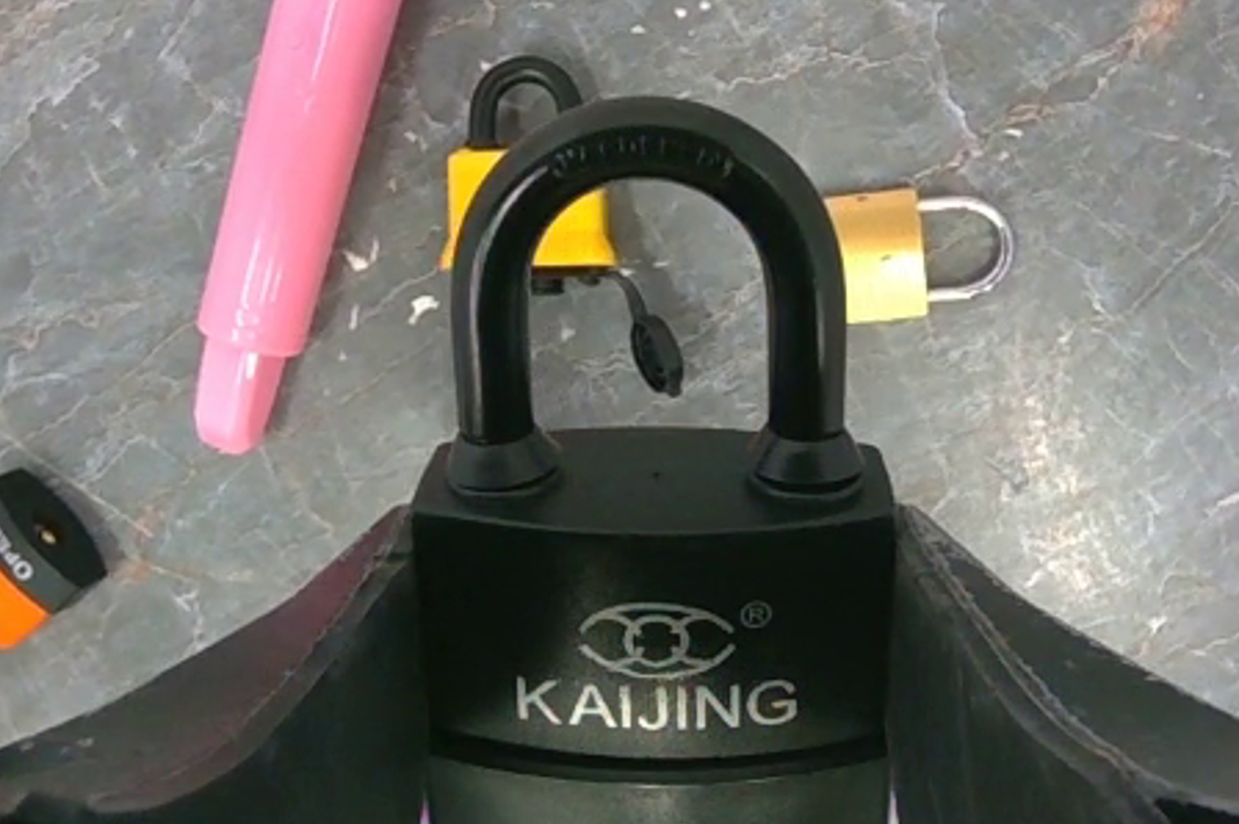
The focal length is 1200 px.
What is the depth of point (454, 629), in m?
0.132
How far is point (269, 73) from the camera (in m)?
0.335
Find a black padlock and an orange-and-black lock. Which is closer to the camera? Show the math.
Black padlock: pixel (651, 562), depth: about 12.6 cm
Orange-and-black lock: pixel (17, 557), depth: about 37.3 cm
Comparison: 12.6 < 37.3
Answer: black padlock
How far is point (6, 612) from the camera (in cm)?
38.1
